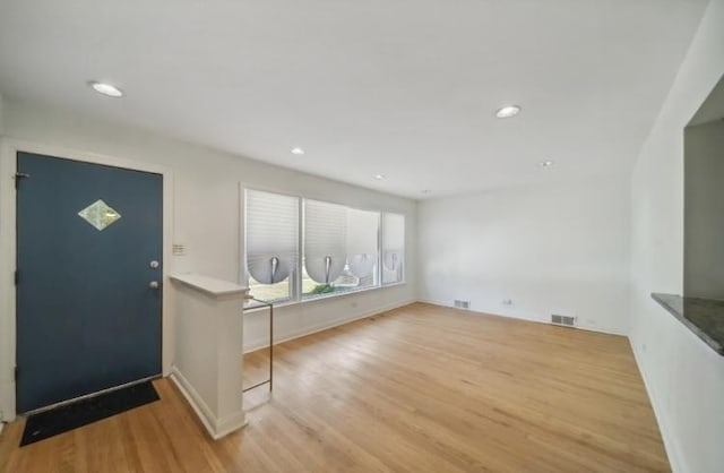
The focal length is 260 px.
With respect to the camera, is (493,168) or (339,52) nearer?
(339,52)

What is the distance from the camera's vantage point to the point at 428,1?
47.4 inches

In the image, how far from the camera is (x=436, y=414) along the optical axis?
2.19 meters

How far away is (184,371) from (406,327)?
10.4 feet

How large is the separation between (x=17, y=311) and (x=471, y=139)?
4233 millimetres

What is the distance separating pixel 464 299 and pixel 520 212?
214cm

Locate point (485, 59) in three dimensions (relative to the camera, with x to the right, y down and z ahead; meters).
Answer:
(0.74, -1.06, 1.58)

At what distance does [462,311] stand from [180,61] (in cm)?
577

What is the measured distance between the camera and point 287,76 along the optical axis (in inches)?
69.6

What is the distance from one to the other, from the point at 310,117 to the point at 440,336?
3.53m

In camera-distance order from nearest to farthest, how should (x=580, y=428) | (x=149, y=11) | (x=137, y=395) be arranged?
(x=149, y=11) → (x=580, y=428) → (x=137, y=395)

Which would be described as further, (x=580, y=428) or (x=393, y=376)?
(x=393, y=376)

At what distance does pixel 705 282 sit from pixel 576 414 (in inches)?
55.3

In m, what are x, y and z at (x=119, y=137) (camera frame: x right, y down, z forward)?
(-2.31, -0.94, 2.53)

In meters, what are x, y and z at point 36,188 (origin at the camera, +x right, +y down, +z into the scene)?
(-2.64, -0.39, 2.15)

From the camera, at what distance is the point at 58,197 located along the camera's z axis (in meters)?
2.23

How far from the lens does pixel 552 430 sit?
201cm

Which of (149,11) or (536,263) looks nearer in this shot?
(149,11)

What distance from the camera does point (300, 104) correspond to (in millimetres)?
2117

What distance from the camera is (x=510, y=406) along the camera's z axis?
230 centimetres

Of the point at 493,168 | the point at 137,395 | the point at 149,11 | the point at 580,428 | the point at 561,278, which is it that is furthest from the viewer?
the point at 561,278

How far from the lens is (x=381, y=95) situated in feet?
6.53

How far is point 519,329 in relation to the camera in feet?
14.5
